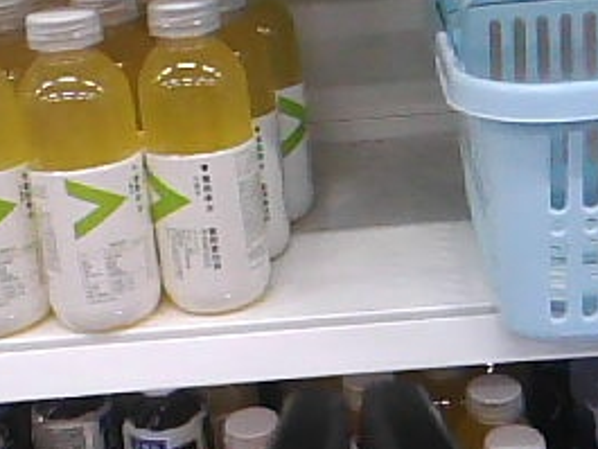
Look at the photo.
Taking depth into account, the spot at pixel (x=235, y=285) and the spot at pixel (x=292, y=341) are 4.7 cm apart.
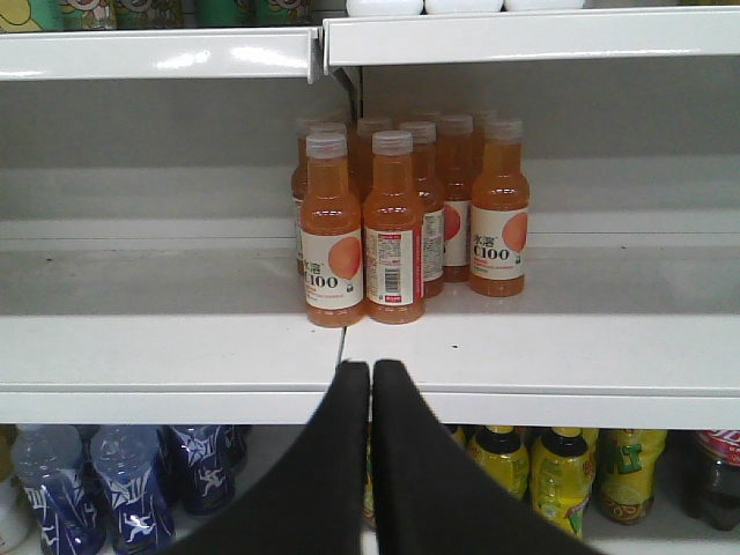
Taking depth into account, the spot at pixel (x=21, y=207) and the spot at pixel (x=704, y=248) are 95.0 cm apart.
